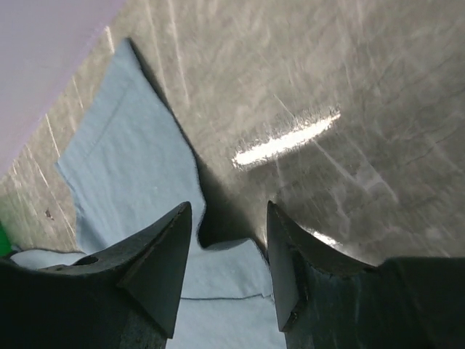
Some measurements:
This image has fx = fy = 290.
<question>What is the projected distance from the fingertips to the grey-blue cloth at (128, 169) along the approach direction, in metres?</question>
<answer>0.064 metres or so.</answer>
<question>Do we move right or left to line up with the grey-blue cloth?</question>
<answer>Left for the grey-blue cloth.</answer>
